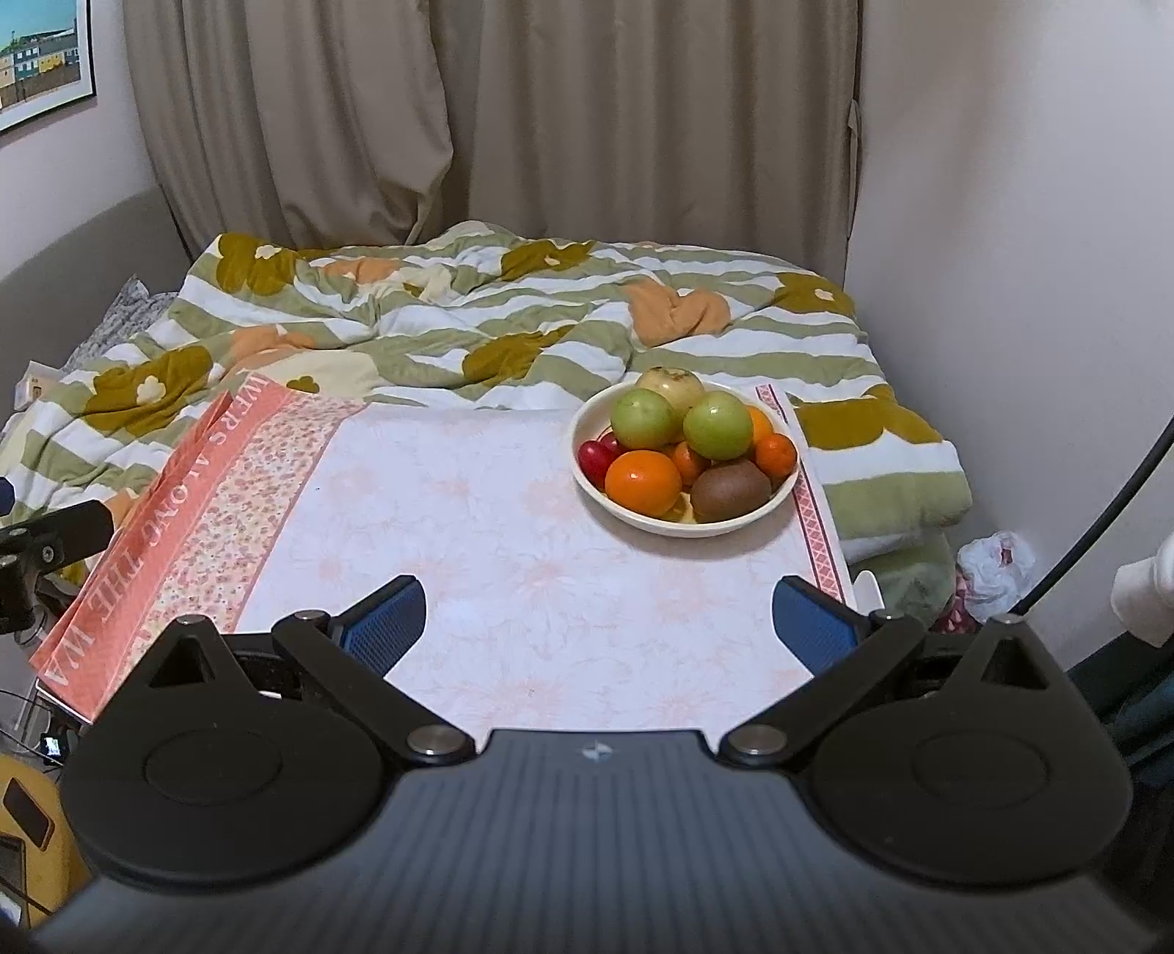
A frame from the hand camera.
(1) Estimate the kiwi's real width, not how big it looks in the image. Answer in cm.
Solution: 4.2 cm.
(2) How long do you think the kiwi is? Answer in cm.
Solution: 6.4 cm.
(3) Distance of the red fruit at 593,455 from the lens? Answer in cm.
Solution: 44.6 cm.
